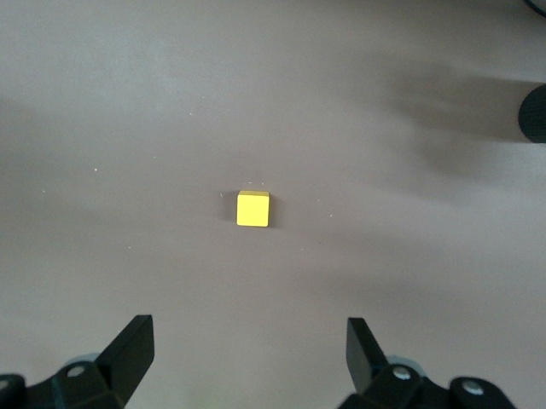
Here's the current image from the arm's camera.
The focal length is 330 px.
Q: How deep is the yellow block at (x=252, y=204) relative to the fingertips, in the gripper's pointing direction?
A: 360 millimeters
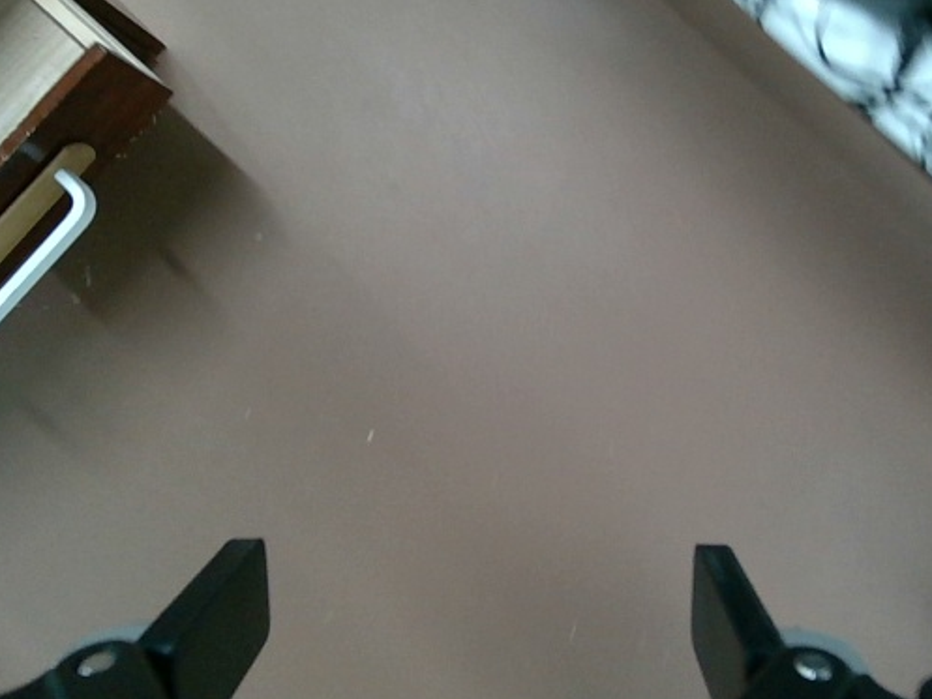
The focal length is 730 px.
Q: How deep is the white handle at (x=77, y=220) relative to the fingertips, in the gripper's pointing direction?
A: 298 millimeters
